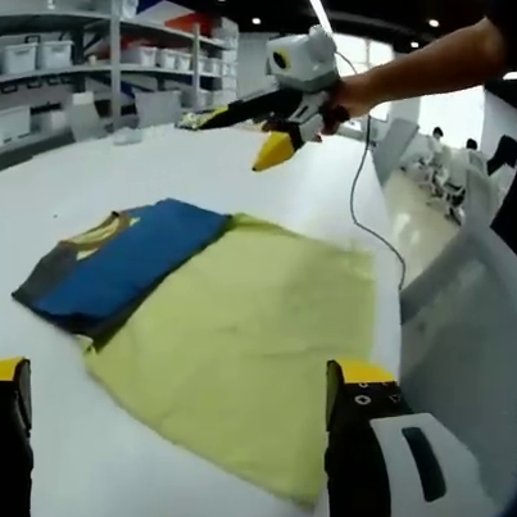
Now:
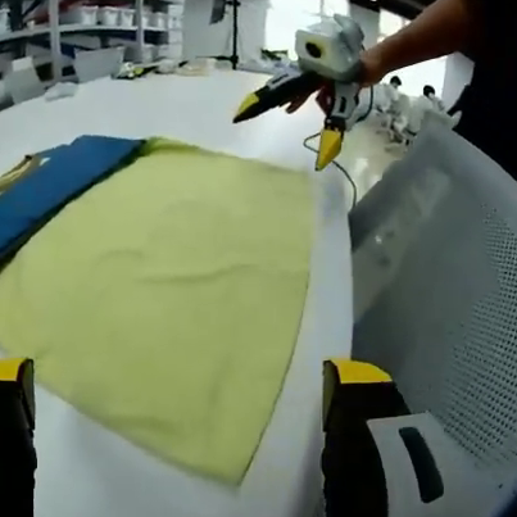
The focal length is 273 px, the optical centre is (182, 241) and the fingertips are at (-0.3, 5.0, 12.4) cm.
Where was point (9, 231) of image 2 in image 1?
[117, 296]
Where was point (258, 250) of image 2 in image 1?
[335, 332]
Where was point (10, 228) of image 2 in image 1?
[117, 294]
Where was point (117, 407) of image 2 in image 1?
[231, 455]
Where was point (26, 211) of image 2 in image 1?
[129, 276]
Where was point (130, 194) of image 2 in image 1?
[226, 272]
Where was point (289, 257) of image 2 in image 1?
[356, 336]
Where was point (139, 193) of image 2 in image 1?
[234, 272]
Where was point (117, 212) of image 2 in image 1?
[218, 290]
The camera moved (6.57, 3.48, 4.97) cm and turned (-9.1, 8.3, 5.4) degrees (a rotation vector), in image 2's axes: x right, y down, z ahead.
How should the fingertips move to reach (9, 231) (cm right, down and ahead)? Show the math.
In image 1: (117, 296)
Lens distortion: too large to triangulate
Estimated depth ≈ 24.1 cm
Right of the camera ≈ -17.8 cm
Down from the camera ≈ -1.1 cm
From the fingertips = (right, down, depth) − fingertips = (-17.8, -1.1, 24.1) − (-0.3, 5.0, 12.4) = (-17.5, -6.1, 11.7) cm
Between the fingers? no
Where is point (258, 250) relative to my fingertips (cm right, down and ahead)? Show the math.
In image 1: (335, 332)
Lens distortion: too large to triangulate
Estimated depth ≈ 23.5 cm
Right of the camera ≈ 6.7 cm
Down from the camera ≈ 0.8 cm
From the fingertips = (right, down, depth) − fingertips = (6.7, 0.8, 23.5) − (-0.3, 5.0, 12.4) = (7.0, -4.2, 11.1) cm
Between the fingers? no
